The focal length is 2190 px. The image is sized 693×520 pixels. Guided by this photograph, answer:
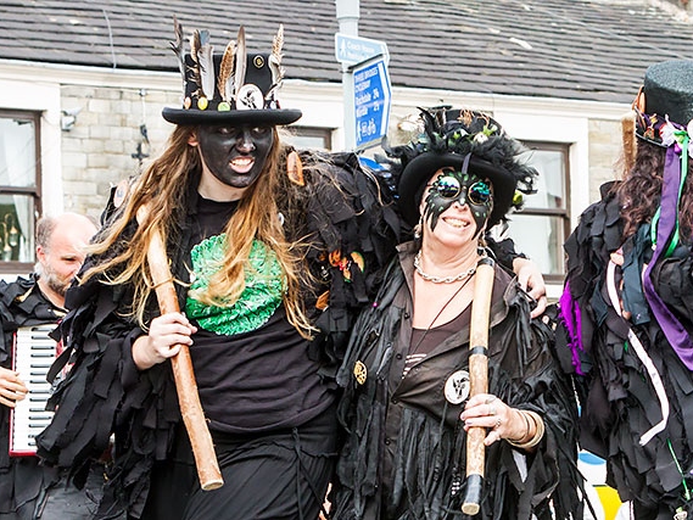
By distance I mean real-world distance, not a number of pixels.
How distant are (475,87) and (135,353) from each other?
14522 millimetres

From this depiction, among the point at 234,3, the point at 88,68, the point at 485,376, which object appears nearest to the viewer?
the point at 485,376

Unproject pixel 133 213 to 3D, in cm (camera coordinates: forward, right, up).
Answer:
(733, -71, 16)

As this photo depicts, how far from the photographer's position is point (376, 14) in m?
23.4

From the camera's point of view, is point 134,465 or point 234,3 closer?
point 134,465

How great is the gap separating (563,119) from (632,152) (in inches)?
591

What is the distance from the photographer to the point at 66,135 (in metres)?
18.5

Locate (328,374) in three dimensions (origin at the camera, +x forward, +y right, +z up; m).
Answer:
(7.05, -0.06, -0.37)

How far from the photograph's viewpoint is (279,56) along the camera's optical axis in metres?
7.23

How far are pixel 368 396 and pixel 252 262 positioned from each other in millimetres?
587

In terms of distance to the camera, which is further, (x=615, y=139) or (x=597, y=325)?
(x=615, y=139)

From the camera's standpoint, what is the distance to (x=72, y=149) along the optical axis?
18.6 metres

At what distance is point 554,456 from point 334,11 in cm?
1645

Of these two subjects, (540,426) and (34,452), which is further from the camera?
(34,452)

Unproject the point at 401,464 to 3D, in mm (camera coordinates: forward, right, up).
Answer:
(6791, 170, -636)

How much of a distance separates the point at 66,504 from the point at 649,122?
10.9 feet

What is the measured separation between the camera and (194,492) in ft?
22.8

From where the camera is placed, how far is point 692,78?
6849 mm

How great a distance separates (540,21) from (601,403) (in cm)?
1880

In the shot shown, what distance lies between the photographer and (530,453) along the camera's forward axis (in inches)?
267

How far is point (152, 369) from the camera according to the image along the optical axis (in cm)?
708

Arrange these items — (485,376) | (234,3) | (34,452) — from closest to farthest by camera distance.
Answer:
(485,376) < (34,452) < (234,3)

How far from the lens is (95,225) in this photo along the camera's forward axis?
10104 millimetres
